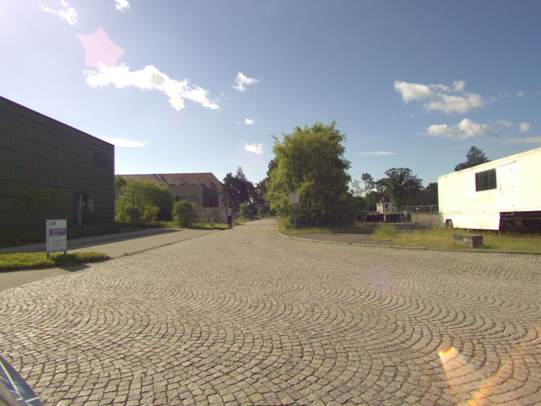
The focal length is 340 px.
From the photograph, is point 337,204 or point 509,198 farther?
point 337,204

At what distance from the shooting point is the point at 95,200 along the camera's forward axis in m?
38.8

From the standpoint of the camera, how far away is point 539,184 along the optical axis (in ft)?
43.9

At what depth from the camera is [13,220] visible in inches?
860

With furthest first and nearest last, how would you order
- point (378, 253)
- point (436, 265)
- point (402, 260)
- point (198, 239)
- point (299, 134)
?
1. point (299, 134)
2. point (198, 239)
3. point (378, 253)
4. point (402, 260)
5. point (436, 265)

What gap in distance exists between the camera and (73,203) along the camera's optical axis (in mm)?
34589

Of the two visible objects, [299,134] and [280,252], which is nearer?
[280,252]

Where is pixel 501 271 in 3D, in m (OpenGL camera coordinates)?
(5.84, -1.67, -8.48)

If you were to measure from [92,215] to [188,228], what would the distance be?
9483 millimetres

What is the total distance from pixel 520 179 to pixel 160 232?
26.6 m

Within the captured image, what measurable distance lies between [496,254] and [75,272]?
1309 cm

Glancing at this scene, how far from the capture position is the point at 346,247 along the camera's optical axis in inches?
590

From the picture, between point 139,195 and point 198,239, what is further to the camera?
point 139,195

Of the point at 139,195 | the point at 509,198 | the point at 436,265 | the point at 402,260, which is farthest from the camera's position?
the point at 139,195

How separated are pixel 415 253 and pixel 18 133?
3061 centimetres

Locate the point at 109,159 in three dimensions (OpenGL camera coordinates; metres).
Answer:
(-20.16, 5.27, -42.35)

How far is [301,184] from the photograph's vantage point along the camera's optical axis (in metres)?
25.4

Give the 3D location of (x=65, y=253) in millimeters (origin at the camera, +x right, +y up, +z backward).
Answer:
(-6792, -1623, -11199)

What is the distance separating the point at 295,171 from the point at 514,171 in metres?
15.4

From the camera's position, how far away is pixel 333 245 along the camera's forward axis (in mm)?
16099

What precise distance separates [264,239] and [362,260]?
10365 mm

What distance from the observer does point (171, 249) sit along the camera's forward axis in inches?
590

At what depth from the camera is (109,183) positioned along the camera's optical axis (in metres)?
42.2
